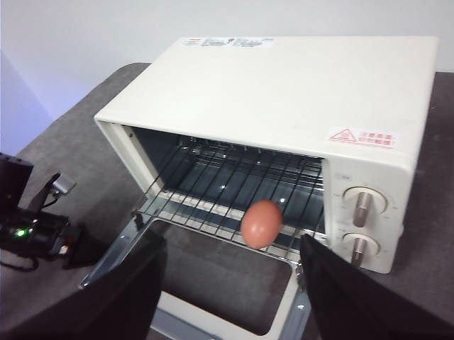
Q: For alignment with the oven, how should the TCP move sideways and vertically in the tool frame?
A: 7.0 centimetres to the right and 0.3 centimetres up to line up with the oven.
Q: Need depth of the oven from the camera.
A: That's 29.9 centimetres.
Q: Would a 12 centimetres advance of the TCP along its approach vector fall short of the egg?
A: Yes
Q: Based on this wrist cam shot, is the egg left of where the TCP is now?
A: No
